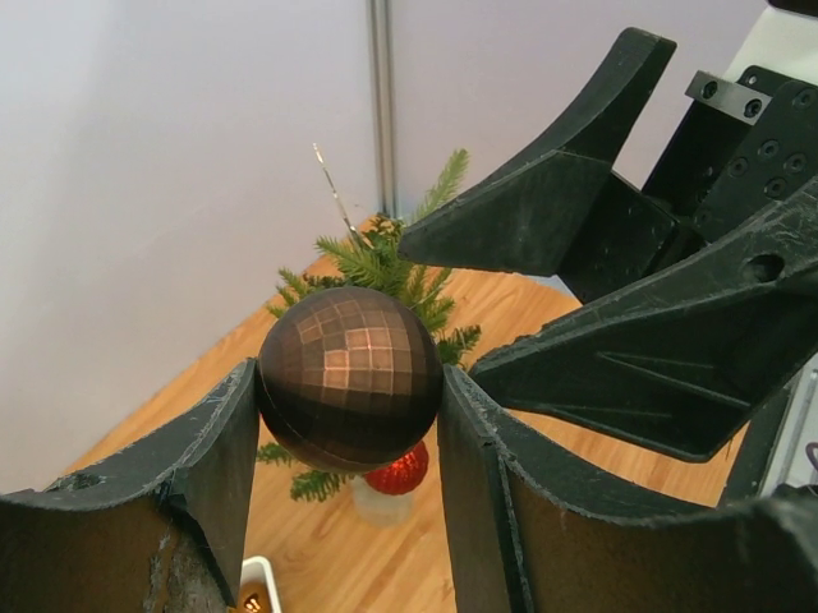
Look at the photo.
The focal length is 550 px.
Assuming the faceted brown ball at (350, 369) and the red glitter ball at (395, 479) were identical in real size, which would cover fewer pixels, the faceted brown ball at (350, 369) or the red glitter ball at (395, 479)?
The red glitter ball.
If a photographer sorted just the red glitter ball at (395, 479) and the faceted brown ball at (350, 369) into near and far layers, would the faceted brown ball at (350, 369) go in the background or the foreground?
The foreground.
